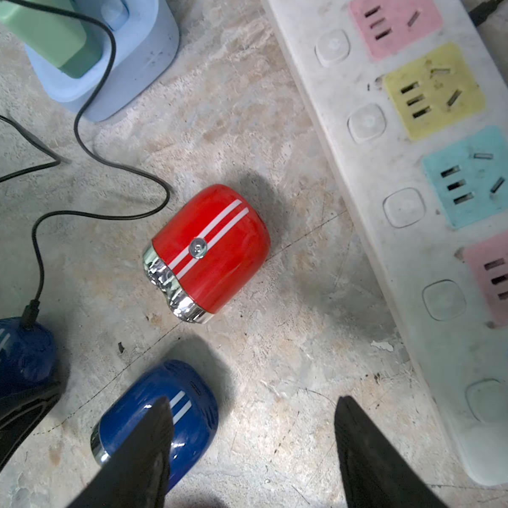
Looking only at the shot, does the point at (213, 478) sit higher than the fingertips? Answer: No.
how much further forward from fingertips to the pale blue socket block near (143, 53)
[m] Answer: About 0.148 m.
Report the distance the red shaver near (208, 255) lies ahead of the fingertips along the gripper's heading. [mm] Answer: About 73 mm.
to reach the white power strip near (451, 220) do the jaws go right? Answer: Yes.
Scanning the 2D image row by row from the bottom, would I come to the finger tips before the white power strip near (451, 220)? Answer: Yes.
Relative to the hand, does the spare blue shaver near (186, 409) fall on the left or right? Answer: Left.
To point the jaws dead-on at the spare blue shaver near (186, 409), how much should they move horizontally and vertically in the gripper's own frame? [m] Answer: 0.034 m to the left, then 0.055 m down.
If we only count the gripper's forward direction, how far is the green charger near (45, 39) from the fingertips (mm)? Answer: About 121 mm.
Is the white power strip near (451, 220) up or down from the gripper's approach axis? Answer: Up.
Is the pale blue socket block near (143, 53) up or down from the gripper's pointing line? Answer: Up.
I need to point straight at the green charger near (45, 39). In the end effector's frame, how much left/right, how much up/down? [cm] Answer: 11.0 cm to the left, then 11.4 cm up.
